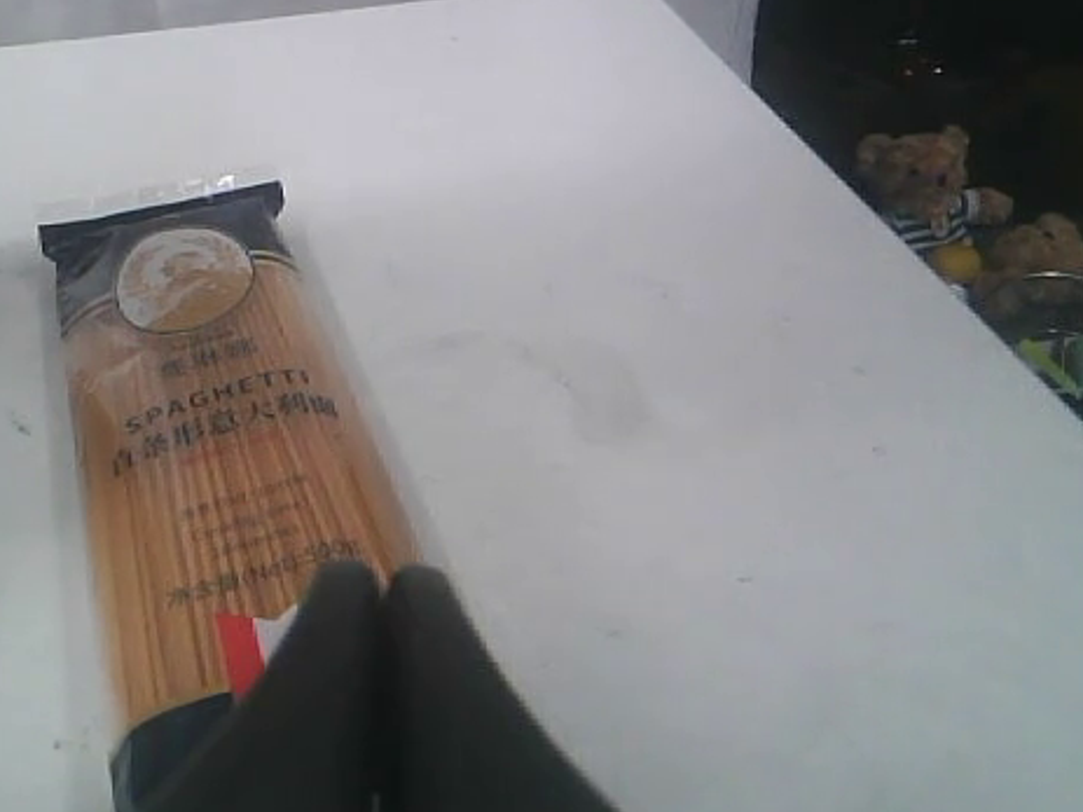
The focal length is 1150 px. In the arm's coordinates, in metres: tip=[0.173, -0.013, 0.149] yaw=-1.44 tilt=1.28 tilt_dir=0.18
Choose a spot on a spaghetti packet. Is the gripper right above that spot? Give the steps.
Spaghetti packet: pixel (232, 469)
Where the gripper would land: below the picture
Offset right in the picture ≈ -0.058 m
Offset up in the picture ≈ 0.169 m
Picture right, in the arm's axes = (cos(yaw), sin(yaw)) = (cos(-1.44), sin(-1.44)) = (0.130, -0.991)
Picture up, in the arm's axes = (-sin(yaw), cos(yaw)) = (0.991, 0.130)
Move = offset right · picture right + offset up · picture up = -0.058 · (0.130, -0.991) + 0.169 · (0.991, 0.130) = (0.160, 0.079) m
Target = tip + move = (0.173, -0.013) + (0.160, 0.079) = (0.333, 0.066) m
Distance to move = √(0.160² + 0.079²) = 0.178 m
Lined up (within 0.02 m)? 0.178 ≥ 0.02, so no
